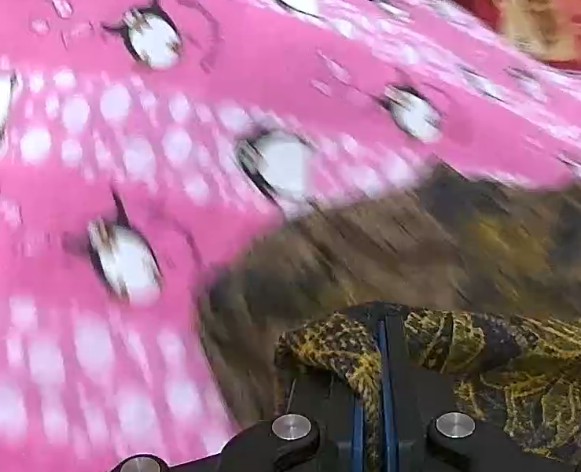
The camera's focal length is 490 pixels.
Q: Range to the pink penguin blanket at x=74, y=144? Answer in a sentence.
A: From where the picture was taken, the pink penguin blanket at x=74, y=144 is about 0.243 meters away.
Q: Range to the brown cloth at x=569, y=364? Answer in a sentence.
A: From where the picture was taken, the brown cloth at x=569, y=364 is about 0.126 meters away.
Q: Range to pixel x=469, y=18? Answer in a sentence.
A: From where the picture was taken, pixel x=469, y=18 is about 0.498 meters away.
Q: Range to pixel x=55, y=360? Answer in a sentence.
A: From where the picture was taken, pixel x=55, y=360 is about 0.193 meters away.
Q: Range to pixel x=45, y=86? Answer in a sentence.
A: From where the picture was taken, pixel x=45, y=86 is about 0.244 meters away.
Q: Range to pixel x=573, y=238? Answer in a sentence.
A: From where the picture was taken, pixel x=573, y=238 is about 0.332 meters away.
